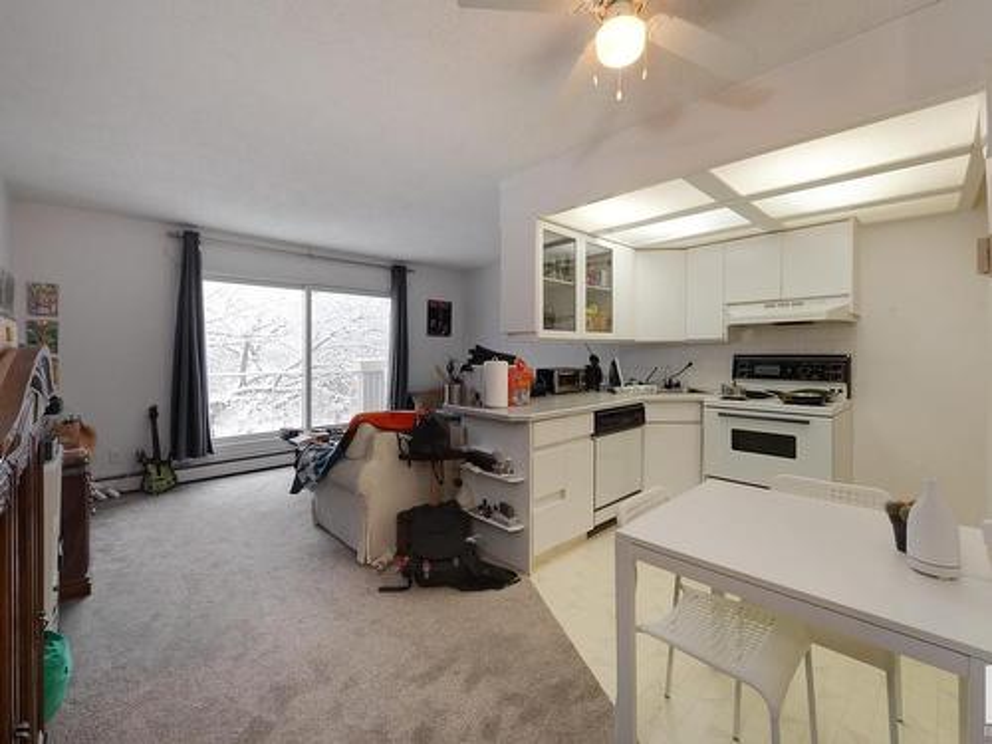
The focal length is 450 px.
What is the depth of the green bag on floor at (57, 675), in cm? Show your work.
Edge pixels: (49, 629), (49, 721)
True size ≈ 26.6 cm
Size in the image = 721 − 629 = 92 px
Distance from the camera = focal length × true size / size in the image = 450 × 26.6 / 92 = 130.1 cm
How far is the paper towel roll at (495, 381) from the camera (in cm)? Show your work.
Edge pixels: (495, 360), (495, 408)
True size ≈ 28.7 cm
Size in the image = 408 − 360 = 48 px
Distance from the camera = focal length × true size / size in the image = 450 × 28.7 / 48 = 269.1 cm
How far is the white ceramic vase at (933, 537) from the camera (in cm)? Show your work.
Edge pixels: (933, 482), (933, 577)
True size ≈ 20.2 cm
Size in the image = 577 − 482 = 95 px
Distance from the camera = focal length × true size / size in the image = 450 × 20.2 / 95 = 95.7 cm
